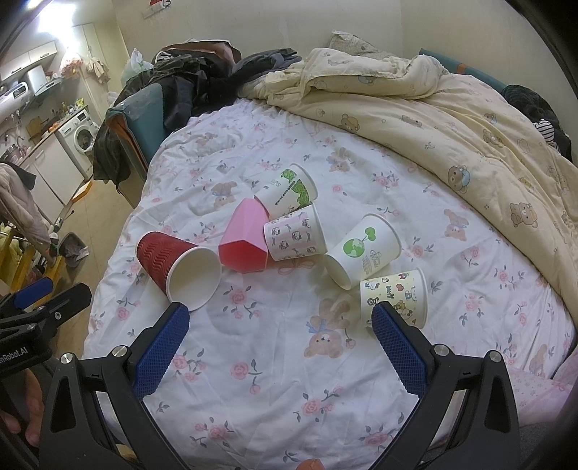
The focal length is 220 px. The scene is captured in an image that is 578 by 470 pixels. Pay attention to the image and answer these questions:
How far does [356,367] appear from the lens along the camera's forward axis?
202 mm

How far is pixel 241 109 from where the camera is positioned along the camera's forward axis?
706mm

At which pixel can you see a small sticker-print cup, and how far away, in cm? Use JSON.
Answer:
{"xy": [396, 295], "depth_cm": 19.6}

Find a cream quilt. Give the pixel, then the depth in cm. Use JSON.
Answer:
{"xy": [452, 119], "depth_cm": 39.3}

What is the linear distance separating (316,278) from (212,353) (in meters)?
0.162

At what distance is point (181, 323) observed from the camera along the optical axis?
0.099 m

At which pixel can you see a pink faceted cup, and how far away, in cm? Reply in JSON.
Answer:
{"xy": [244, 239], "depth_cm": 26.3}

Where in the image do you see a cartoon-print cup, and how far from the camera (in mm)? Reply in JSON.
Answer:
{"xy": [294, 237], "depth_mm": 268}

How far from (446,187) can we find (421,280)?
268 millimetres

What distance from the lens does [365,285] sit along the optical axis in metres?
0.221

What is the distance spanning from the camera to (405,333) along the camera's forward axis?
0.076m

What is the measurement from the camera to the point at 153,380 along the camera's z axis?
2.54 inches

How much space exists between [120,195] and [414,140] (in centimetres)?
187.7

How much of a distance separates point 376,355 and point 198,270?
9.79 inches

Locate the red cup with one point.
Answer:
(177, 268)

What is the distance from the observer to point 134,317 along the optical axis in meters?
0.265

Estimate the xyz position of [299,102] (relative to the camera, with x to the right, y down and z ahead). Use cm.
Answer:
(5.5, -39.9, 55.6)

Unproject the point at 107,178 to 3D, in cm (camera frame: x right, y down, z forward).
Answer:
(-76.3, -27.4, 73.2)

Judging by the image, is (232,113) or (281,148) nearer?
(281,148)

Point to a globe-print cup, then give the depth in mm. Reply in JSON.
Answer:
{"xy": [363, 251], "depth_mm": 236}

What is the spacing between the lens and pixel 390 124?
0.393 meters

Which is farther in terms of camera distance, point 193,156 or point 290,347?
point 193,156

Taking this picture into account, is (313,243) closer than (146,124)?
Yes
